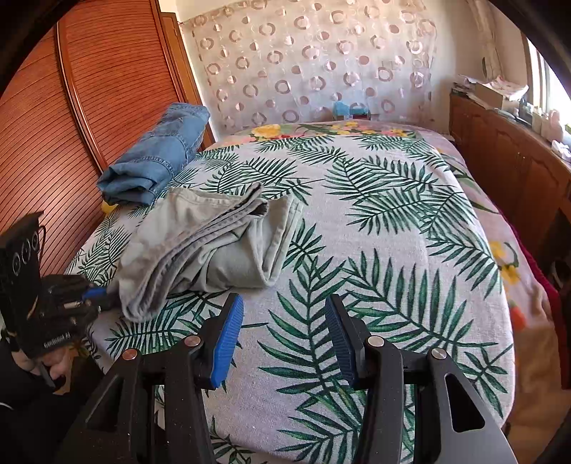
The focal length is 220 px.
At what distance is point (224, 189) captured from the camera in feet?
1.132

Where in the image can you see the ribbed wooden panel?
(71, 107)

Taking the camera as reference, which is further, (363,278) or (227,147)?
(227,147)

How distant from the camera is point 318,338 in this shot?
0.510 ft

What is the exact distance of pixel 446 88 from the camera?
4.020ft

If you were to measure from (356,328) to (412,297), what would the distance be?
0.103m

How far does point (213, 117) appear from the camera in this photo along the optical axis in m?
2.110

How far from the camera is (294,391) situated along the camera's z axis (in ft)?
0.427

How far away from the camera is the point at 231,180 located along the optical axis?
36.3 centimetres

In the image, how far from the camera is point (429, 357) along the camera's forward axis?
6.5cm

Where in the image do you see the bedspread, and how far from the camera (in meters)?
[393, 213], 0.231 meters

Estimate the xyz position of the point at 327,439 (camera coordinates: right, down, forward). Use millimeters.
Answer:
(27, 120, 101)

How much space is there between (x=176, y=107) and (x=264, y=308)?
21.82 inches

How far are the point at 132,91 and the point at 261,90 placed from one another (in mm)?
1383

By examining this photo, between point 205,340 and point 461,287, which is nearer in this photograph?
point 205,340

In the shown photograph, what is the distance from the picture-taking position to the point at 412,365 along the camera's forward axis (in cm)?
6.6

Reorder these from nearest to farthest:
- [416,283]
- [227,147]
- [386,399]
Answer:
1. [386,399]
2. [416,283]
3. [227,147]

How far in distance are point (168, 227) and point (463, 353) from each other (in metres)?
0.346

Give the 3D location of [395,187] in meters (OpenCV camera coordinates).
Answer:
(0.145, -0.077, 0.263)
